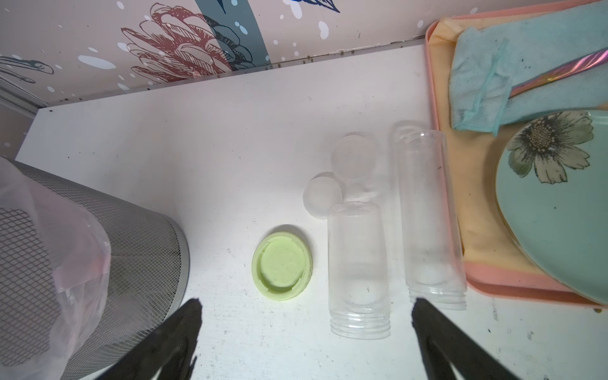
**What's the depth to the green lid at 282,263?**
28.4 centimeters.

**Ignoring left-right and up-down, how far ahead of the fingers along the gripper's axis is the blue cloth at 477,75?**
27.0 centimeters.

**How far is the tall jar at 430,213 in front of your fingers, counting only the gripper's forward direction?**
16.7 centimeters.

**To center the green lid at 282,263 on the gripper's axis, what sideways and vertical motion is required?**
3.1 centimeters to the left and 12.3 centimeters down.

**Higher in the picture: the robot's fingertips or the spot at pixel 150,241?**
The spot at pixel 150,241.

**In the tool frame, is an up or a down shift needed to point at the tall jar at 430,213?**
Down.

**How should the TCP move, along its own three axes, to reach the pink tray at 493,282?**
20.5 centimeters to the right, 10.4 centimeters down and 10.5 centimeters forward.

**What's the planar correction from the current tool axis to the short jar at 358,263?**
6.7 centimeters to the right and 11.3 centimeters down.

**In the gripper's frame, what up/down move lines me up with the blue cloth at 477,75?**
8.6 centimeters up.

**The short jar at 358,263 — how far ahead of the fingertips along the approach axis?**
14.0 centimeters.

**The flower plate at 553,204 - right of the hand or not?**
Yes.

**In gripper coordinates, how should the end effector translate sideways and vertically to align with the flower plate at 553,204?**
27.4 centimeters to the right and 3.3 centimeters down.

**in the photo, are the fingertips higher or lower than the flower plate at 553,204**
Lower.

